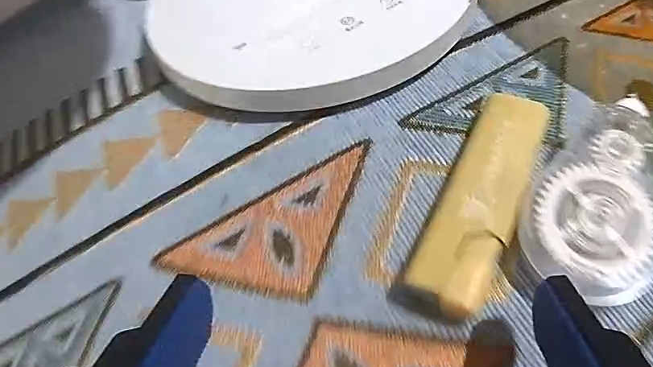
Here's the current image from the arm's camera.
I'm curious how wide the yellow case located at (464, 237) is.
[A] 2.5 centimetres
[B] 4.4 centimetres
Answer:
[A]
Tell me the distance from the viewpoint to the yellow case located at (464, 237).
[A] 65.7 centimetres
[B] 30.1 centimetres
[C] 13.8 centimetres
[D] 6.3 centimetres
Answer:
[C]
